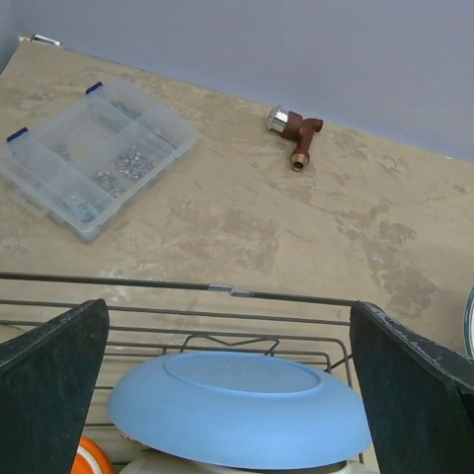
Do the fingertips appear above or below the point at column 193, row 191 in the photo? below
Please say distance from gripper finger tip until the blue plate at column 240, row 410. around 13.1 cm
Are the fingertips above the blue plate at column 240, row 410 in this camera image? yes
